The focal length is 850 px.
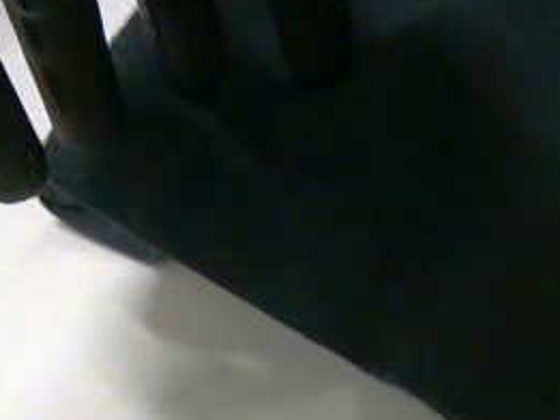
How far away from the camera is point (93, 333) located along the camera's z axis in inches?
9.73

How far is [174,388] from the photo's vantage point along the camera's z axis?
0.212 metres

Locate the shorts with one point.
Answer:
(432, 268)

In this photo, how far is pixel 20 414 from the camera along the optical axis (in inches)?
9.46

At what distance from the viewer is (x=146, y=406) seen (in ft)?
0.697
